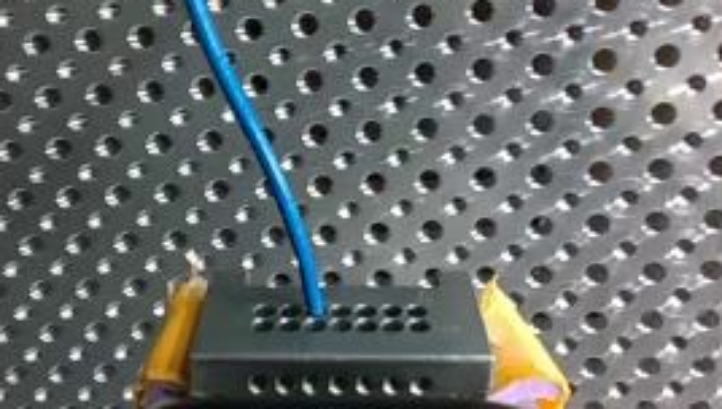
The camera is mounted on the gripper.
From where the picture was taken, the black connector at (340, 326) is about twelve centimetres away.
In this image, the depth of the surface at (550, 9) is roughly twenty-eight centimetres.
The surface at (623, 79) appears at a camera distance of twenty-eight centimetres.
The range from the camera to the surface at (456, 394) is eleven centimetres.
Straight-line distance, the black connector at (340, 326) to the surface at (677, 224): twenty-two centimetres.
